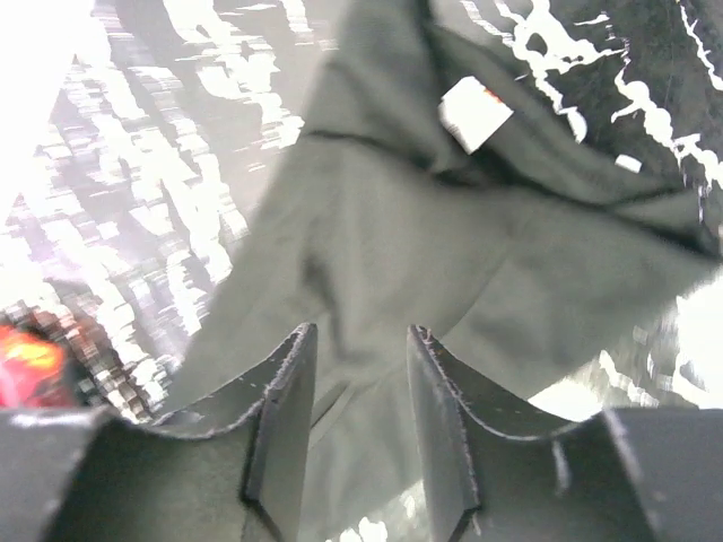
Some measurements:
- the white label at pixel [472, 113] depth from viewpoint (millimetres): 226
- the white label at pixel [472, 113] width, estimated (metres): 0.031
